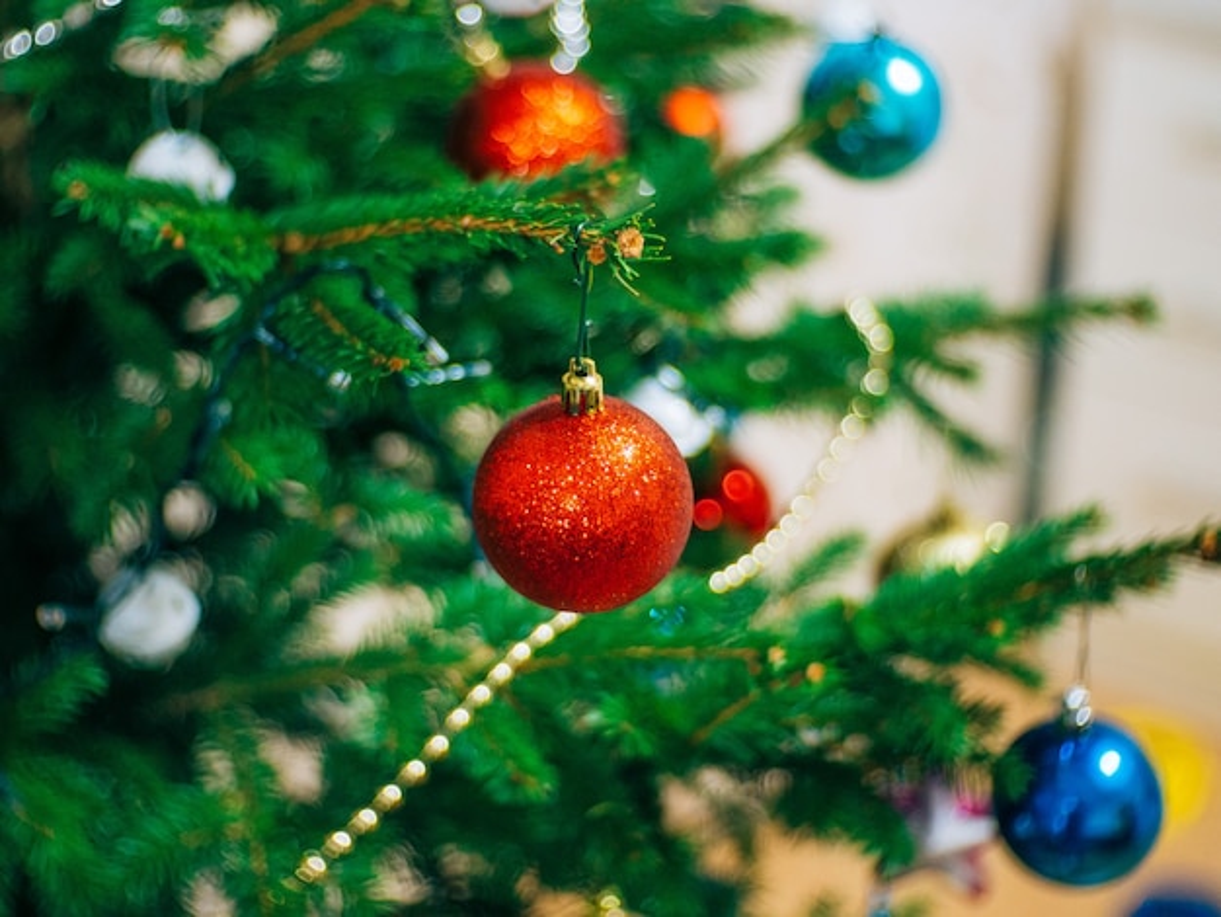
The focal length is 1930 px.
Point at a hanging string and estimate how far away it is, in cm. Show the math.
Location: (586, 291)
Edge pixels: (582, 225), (584, 361)
Span in the image = √((584 - 582)² + (361 - 225)²) = 136 px
Real span ≈ 3.8 cm
Depth = focal length · real span / span in the image = 1930 · 3.8 / 136 = 53.9 cm
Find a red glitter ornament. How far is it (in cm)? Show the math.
Location: (582, 500)
Edge pixels: (574, 361), (586, 609)
Span in the image = √((586 - 574)² + (609 - 361)²) = 248 px
Real span ≈ 7.1 cm
Depth = focal length · real span / span in the image = 1930 · 7.1 / 248 = 55.3 cm
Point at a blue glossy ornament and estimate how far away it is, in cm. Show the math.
Location: (1081, 804)
Edge pixels: (1077, 884), (1085, 726)
Span in the image = √((1085 - 1077)² + (884 - 726)²) = 158 px
Real span ≈ 5.6 cm
Depth = focal length · real span / span in the image = 1930 · 5.6 / 158 = 68.4 cm
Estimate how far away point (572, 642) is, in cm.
68.0
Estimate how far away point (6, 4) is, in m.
0.733
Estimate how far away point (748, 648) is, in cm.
66.3
